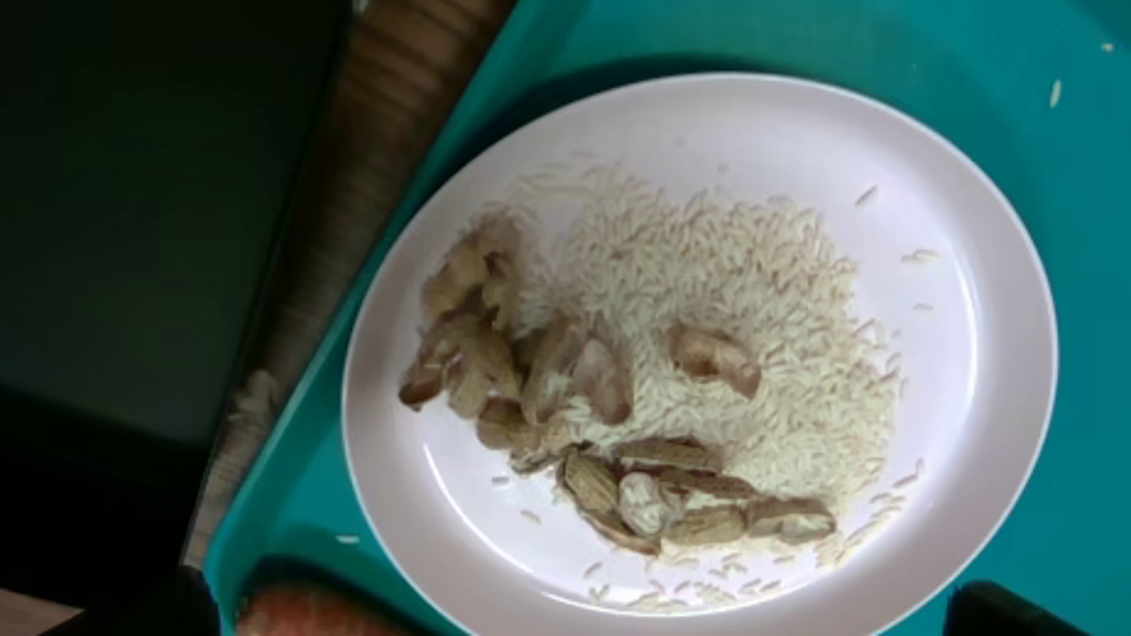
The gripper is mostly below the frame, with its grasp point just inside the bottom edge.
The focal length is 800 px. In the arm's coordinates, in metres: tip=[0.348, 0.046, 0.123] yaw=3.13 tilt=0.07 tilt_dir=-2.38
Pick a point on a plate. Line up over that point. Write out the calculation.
Plate: pixel (752, 135)
Going straight down, the gripper lands at: (558, 283)
Gap right in the image ≈ 0.047 m
Gap up in the image ≈ 0.037 m
Image right, in the arm's axes = (cos(yaw), sin(yaw)) = (cos(3.13), sin(3.13)) = (-1.000, 0.012)
Image up, in the arm's axes = (-sin(yaw), cos(yaw)) = (-0.012, -1.000)
Move = gap right * image right + gap up * image up = 0.047 * (-1.000, 0.012) + 0.037 * (-0.012, -1.000) = (-0.047, -0.036) m
Target = tip + move = (0.348, 0.046) + (-0.047, -0.036) = (0.301, 0.010) m
Length of the move = sqrt((-0.047)^2 + (-0.036)^2) = 0.059 m
Lined up before moving (within 0.02 m)? 0.059 >= 0.02, so no
